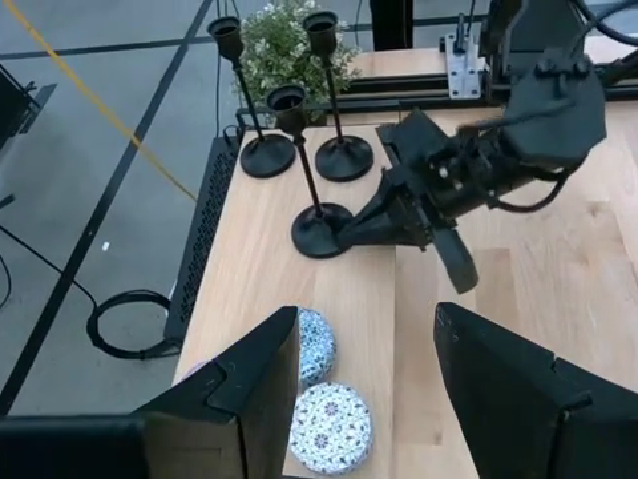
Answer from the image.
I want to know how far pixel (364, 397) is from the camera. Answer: The depth of pixel (364, 397) is 1.1 feet.
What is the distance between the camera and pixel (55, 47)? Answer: Pixel (55, 47) is at a depth of 10.1 feet.
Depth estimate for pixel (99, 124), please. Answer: The estimated depth of pixel (99, 124) from the camera is 8.0 feet.
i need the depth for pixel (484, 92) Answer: The scene depth at pixel (484, 92) is 2.4 feet.
